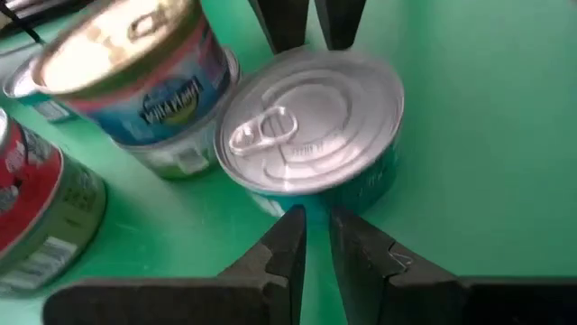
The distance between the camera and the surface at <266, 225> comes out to 0.140 m.
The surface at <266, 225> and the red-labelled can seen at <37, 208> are 0.109 m apart.
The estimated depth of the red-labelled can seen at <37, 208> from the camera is 0.138 m.
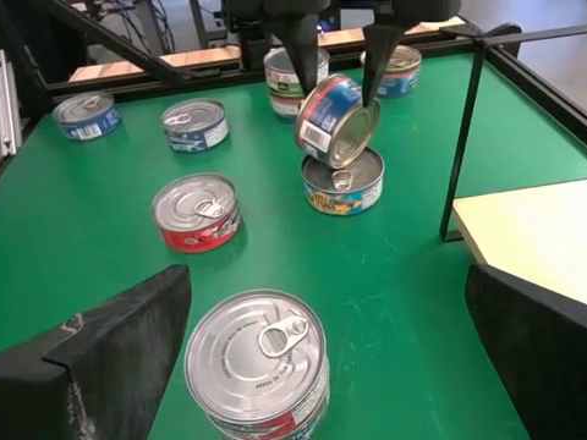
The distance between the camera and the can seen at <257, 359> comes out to 0.237 m.
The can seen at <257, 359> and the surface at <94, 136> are 0.482 m apart.
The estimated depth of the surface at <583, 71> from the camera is 2.253 m.
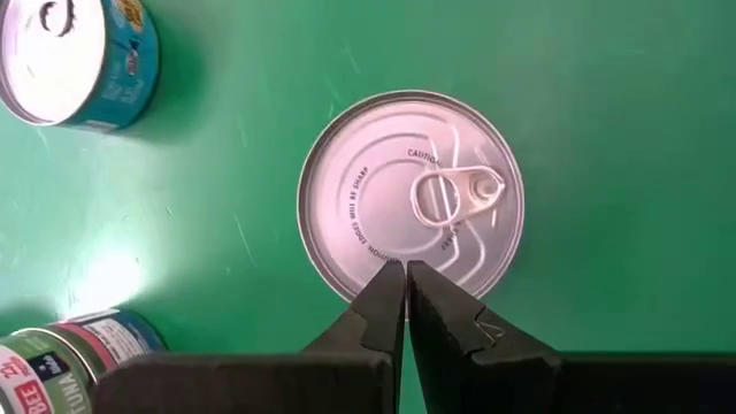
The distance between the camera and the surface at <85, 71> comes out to 0.180 m.
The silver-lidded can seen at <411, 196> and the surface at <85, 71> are 0.172 m apart.
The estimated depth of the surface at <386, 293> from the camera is 0.080 m.
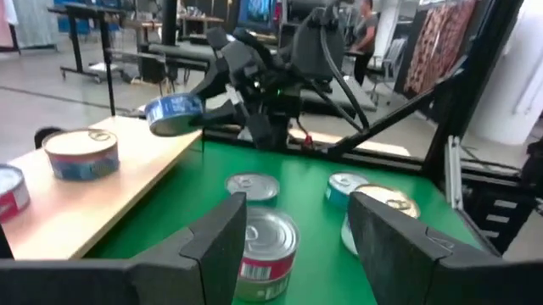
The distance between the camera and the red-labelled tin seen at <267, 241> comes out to 0.285 m.
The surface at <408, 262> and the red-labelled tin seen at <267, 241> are 0.231 m apart.
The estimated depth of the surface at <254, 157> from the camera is 0.589 m.
